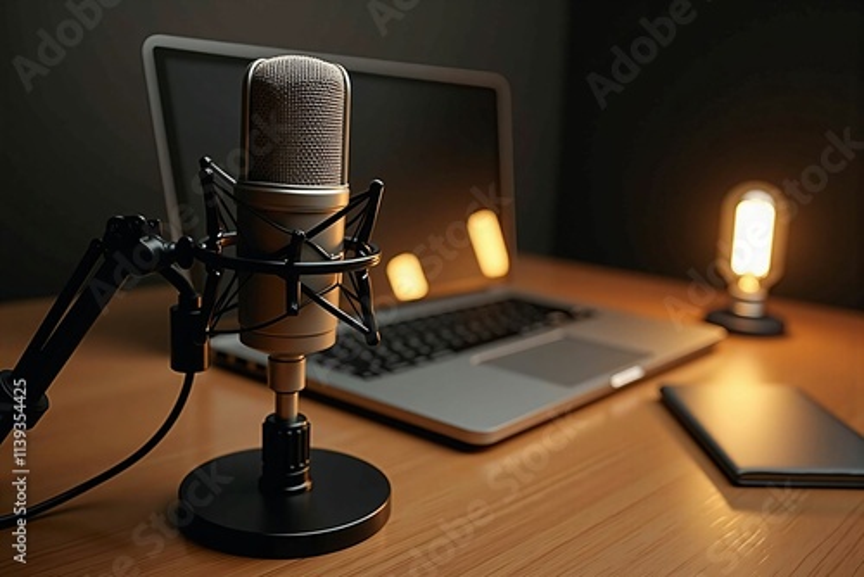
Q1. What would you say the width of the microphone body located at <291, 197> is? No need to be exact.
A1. 58mm, roughly.

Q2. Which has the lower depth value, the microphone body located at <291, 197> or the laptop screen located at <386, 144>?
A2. The microphone body sits closer.

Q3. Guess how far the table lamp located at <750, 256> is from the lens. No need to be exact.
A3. Estimated at 1221mm.

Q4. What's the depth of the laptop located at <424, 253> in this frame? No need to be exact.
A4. The laptop located at <424, 253> sits about 1086mm away.

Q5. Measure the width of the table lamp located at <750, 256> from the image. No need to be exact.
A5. I'd say 61mm.

